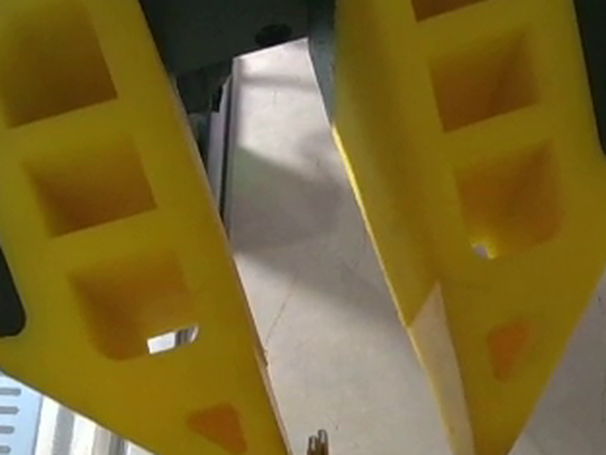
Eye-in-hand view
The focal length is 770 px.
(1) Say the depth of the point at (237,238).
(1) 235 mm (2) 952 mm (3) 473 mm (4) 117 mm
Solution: 3
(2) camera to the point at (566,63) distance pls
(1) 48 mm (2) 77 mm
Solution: 2
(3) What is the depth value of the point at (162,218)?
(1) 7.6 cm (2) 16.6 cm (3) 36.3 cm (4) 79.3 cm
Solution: 1
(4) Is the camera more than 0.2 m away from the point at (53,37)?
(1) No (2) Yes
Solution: 1
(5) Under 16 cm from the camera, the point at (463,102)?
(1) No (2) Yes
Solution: 2
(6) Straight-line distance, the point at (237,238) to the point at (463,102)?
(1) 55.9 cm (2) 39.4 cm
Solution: 2
